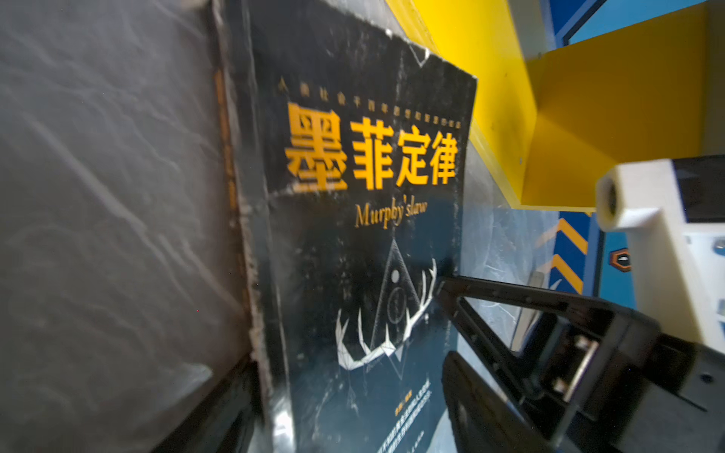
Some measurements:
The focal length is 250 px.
> Looking at this photo, what's the depth of the surface at (580, 143) in centimetres?
26.8 cm
> Estimate depth: the surface at (503, 58). [centimetres]
22.0 cm
> Of the surface at (628, 222) and the surface at (206, 283), which one is farther from the camera?
the surface at (628, 222)
> Estimate the camera's range to the surface at (315, 112). [centimetres]
8.7 cm
> Which is nearest the camera out of the surface at (338, 156) and the surface at (251, 73)?
the surface at (251, 73)
